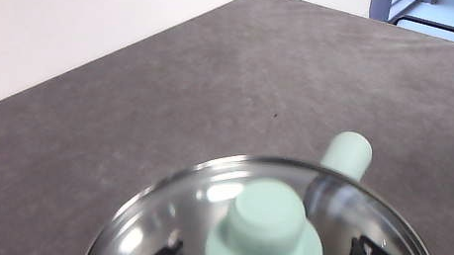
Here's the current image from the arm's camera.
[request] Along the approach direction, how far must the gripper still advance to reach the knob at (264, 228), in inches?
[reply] around 1.3 in
